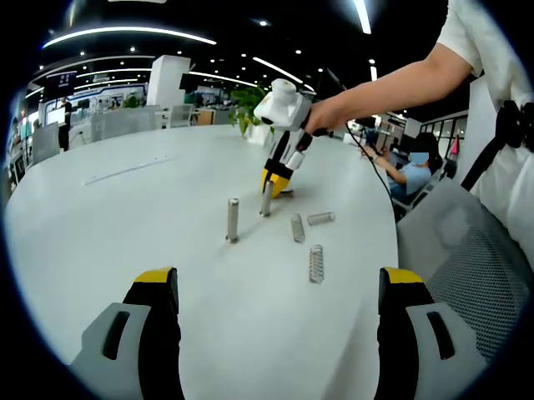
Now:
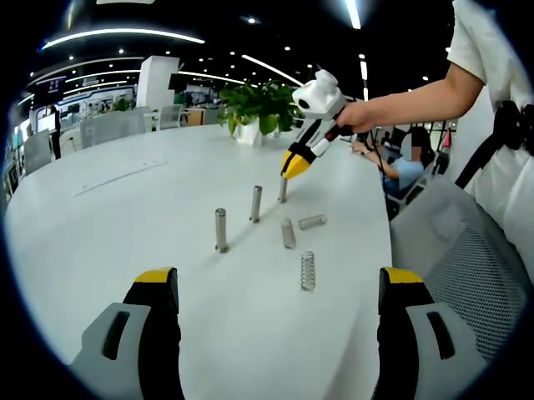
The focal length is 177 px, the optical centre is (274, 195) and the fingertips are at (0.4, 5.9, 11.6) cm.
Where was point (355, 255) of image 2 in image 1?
[362, 251]
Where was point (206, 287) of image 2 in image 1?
[214, 276]
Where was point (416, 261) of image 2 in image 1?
[421, 261]
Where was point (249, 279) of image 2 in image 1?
[258, 270]
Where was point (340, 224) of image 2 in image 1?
[348, 221]
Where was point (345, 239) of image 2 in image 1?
[353, 236]
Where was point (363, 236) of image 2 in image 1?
[370, 234]
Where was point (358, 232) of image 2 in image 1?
[365, 230]
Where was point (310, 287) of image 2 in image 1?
[318, 279]
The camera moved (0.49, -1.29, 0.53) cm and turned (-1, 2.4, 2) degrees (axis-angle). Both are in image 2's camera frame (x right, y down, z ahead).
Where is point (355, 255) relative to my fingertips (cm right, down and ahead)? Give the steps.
Match in image 1: (362, 251)
Lens distortion: significant, but it mostly cancels in the depth
Without the rotation = (362, 251) rotated by (1, -2.4, -2) degrees = (354, 244)
Parallax in y = 244 - 255 = -11 px
Pixels from centre = 244 - 195 = 49 px
Depth = (focal length · move down - pixels from centre · move ahead) / parallax = (177 · (-1.29) - 49 · 0.53) / (-11) = (-228.33 - 25.97) / (-11) = -254.3 / (-11) = 23.1 cm
Right of the camera ≈ 12.0 cm
Down from the camera ≈ 8.9 cm
Offset = (right, down, depth) - fingertips = (12.0, 8.9, 23.1) - (0.4, 5.9, 11.6) = (11.6, 3.0, 11.5) cm
Is that point where the fingertips would close? no
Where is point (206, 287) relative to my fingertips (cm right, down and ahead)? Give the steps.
Match in image 1: (214, 276)
Lens distortion: too large to triangulate
Depth by eye ≈ 15.8 cm
Right of the camera ≈ -7.1 cm
Down from the camera ≈ 9.7 cm
Offset = (right, down, depth) - fingertips = (-7.1, 9.7, 15.8) - (0.4, 5.9, 11.6) = (-7.5, 3.8, 4.2) cm
Is that point where the fingertips would close? no
